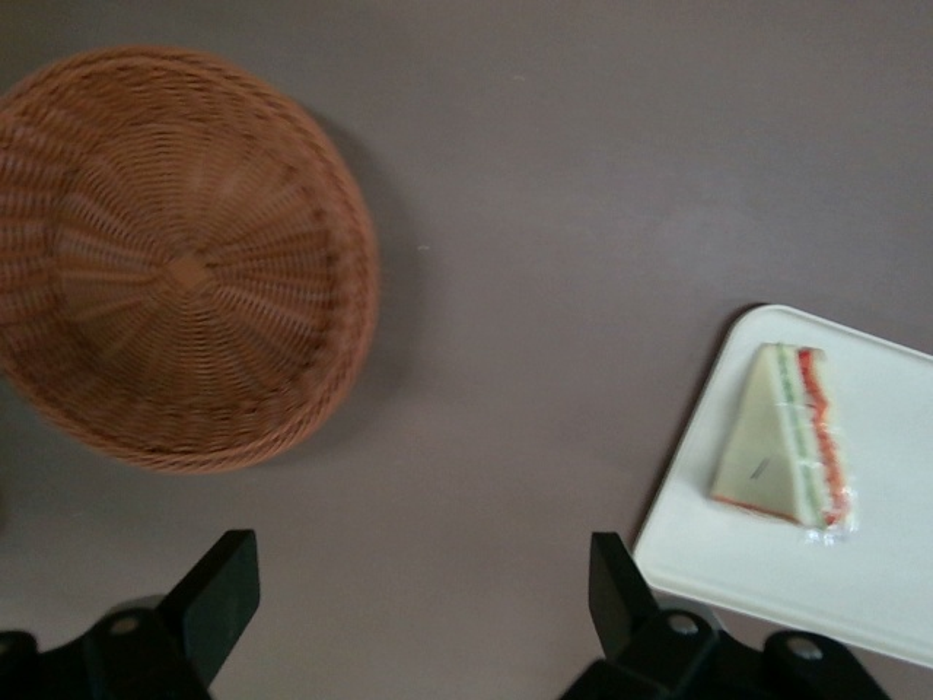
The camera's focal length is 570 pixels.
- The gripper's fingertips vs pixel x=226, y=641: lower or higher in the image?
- Higher.
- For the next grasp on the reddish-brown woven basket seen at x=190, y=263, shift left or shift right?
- Left.
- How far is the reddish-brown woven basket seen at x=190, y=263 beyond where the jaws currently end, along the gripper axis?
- 27.9 centimetres.
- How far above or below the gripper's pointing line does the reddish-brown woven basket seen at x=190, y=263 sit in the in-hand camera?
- 7.9 centimetres up.
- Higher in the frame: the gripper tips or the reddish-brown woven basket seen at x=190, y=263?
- The reddish-brown woven basket seen at x=190, y=263.
